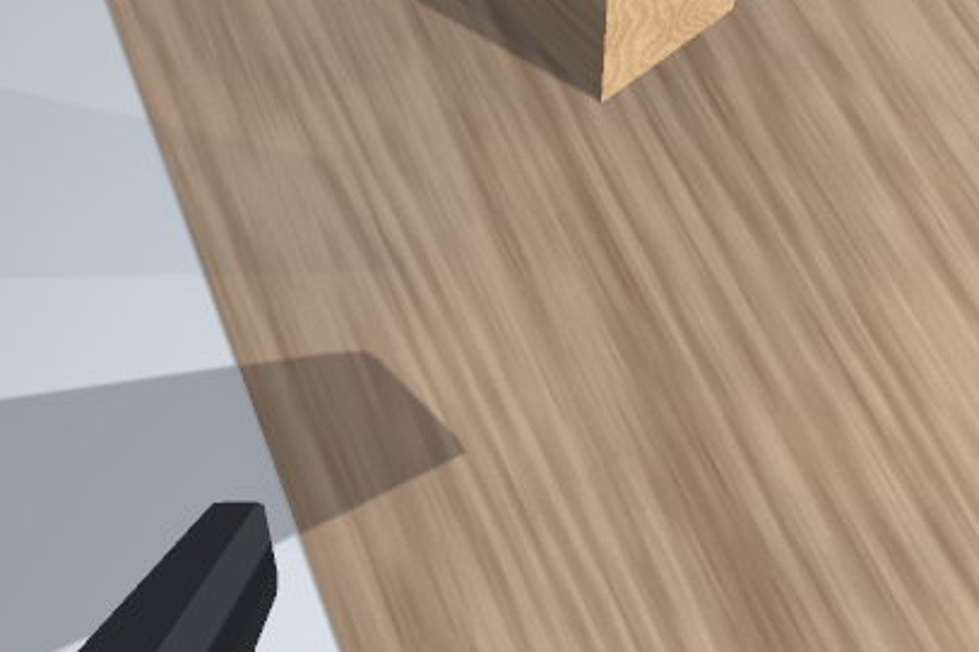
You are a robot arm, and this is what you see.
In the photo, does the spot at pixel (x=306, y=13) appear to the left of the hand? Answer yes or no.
Yes.

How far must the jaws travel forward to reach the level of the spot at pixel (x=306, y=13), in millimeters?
Close to 145 mm.

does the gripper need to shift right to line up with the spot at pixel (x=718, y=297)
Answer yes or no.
Yes.

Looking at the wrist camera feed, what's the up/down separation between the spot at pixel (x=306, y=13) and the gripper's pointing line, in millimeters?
Jog 51 mm up.

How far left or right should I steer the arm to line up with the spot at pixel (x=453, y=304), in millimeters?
Should be 39 mm left.

